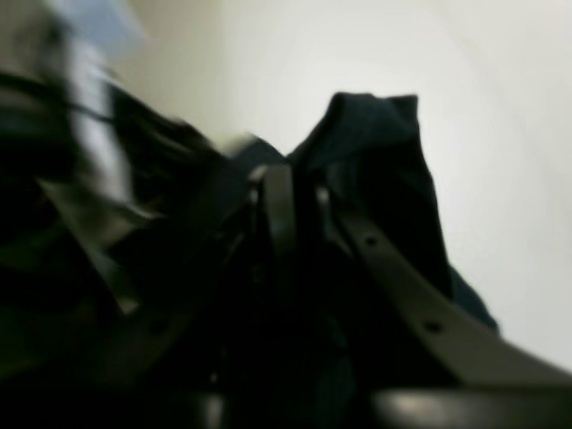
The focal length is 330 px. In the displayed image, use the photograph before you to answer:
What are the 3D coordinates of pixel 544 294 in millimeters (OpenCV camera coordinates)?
(185, 57, 225)

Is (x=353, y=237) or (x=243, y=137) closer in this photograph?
(x=353, y=237)

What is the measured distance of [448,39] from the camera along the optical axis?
0.311 m

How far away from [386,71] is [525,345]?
0.248 metres

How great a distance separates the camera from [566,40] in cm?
30.4

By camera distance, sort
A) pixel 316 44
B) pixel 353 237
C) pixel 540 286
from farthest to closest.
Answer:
pixel 316 44 → pixel 540 286 → pixel 353 237

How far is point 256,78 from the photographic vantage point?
0.305m

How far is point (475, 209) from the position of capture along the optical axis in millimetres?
249

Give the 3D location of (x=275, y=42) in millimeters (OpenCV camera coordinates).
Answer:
(-10, -168, 319)

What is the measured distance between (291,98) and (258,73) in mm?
42

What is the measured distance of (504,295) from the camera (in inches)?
8.90

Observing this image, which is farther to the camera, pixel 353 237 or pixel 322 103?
pixel 322 103

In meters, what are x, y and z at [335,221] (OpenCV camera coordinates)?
(0.014, 0.002, 0.093)

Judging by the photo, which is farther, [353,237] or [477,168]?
[477,168]

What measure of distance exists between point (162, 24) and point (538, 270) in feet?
1.317

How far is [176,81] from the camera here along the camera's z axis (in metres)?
0.308

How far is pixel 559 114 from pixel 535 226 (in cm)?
11.4

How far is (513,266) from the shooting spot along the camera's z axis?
0.763ft

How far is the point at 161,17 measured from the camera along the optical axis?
0.337 meters

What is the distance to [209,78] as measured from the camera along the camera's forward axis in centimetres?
30.7

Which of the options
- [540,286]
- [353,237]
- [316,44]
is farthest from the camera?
[316,44]

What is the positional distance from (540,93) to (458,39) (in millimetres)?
91

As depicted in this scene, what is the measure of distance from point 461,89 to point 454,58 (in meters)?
0.037
